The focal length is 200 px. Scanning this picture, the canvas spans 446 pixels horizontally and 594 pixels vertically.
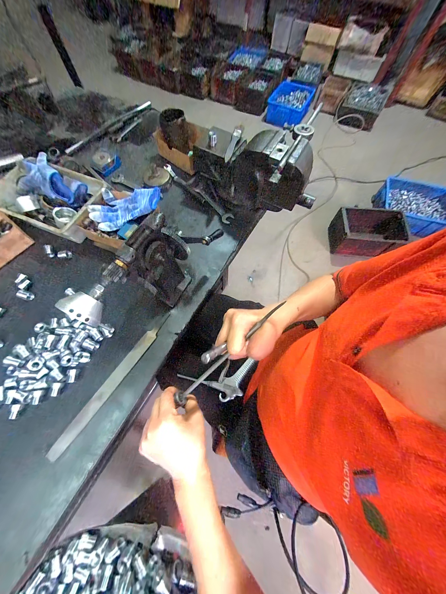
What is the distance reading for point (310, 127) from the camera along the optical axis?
0.453 metres

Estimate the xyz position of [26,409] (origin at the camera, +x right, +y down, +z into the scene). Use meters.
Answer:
(-0.346, 0.199, 0.344)

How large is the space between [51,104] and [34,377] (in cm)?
88.8

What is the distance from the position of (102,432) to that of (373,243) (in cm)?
143.7

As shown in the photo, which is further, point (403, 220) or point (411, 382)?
point (403, 220)

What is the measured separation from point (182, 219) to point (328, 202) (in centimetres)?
142.8

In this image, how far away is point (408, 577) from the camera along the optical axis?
0.130 metres

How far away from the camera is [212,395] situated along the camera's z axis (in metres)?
0.461

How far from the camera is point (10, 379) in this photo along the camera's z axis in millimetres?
359

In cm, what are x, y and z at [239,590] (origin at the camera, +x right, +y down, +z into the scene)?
(1.6, 29.1, 19.4)

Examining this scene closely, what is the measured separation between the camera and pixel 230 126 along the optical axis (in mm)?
808

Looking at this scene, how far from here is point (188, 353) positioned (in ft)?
1.619

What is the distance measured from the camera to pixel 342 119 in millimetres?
1696

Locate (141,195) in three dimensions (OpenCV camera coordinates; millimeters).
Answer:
(-201, -249, 480)

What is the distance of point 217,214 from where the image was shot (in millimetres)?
546

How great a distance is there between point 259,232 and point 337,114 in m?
1.372

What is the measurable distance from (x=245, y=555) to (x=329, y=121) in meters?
2.719

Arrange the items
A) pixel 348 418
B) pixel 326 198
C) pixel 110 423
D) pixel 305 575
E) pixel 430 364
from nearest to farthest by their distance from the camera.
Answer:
1. pixel 430 364
2. pixel 348 418
3. pixel 110 423
4. pixel 305 575
5. pixel 326 198

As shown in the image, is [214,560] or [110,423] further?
[110,423]

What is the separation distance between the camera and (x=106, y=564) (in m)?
0.298

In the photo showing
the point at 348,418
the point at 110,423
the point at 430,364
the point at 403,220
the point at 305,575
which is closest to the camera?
the point at 430,364

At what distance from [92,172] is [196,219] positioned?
0.362 m

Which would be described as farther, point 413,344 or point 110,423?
point 110,423
